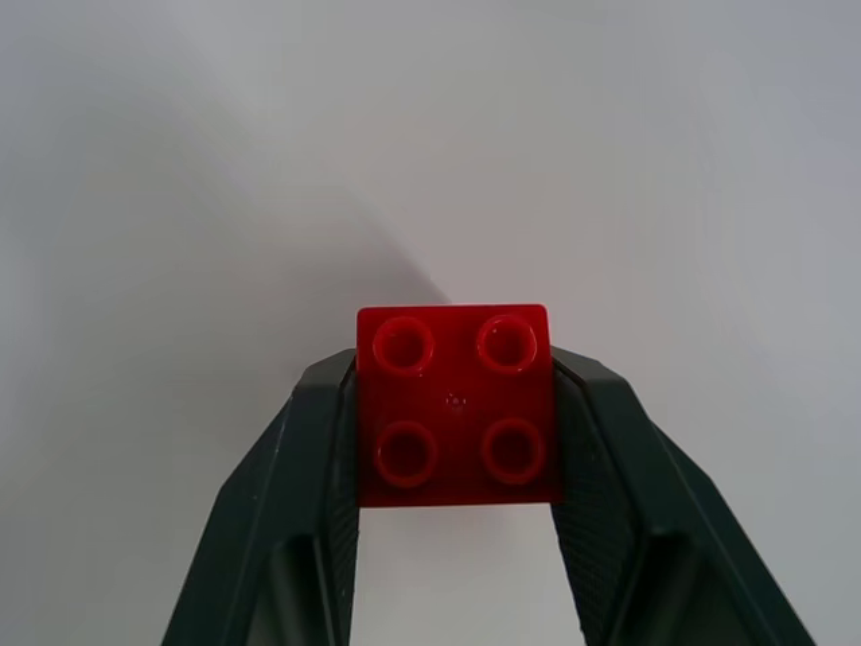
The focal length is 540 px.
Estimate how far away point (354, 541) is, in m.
0.08
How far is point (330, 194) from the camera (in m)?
0.14
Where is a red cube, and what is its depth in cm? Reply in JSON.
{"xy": [455, 377], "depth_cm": 8.2}
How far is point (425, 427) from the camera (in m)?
0.08
